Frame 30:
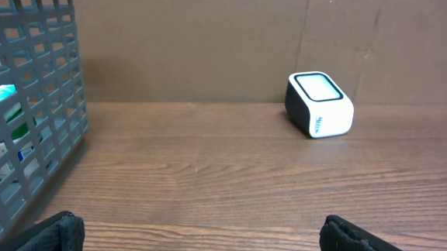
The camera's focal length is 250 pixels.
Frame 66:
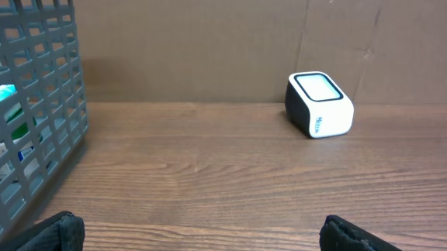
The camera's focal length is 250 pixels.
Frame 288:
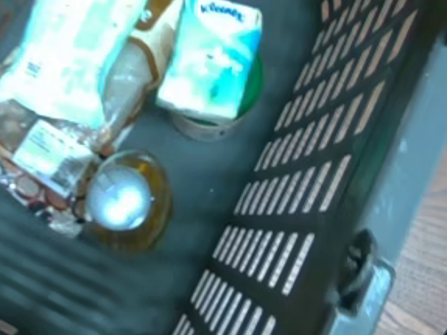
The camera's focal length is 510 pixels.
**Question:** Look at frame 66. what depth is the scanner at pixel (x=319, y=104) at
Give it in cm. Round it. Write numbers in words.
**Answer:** forty-five centimetres

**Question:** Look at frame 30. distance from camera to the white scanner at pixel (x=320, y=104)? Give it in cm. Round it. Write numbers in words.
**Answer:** forty-five centimetres

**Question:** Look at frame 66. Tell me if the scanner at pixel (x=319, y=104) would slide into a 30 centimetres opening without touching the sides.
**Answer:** yes

